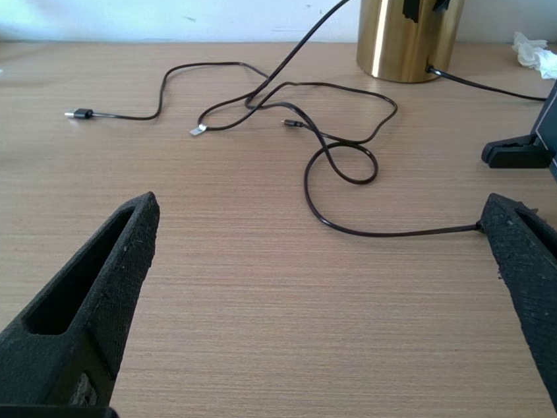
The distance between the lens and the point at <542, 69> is 54.3 cm.
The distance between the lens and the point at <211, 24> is 62.3 cm.
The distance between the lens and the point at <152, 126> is 49.3 cm.
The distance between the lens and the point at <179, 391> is 27.7 cm.
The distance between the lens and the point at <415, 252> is 35.5 cm.
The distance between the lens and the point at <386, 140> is 46.4 cm.
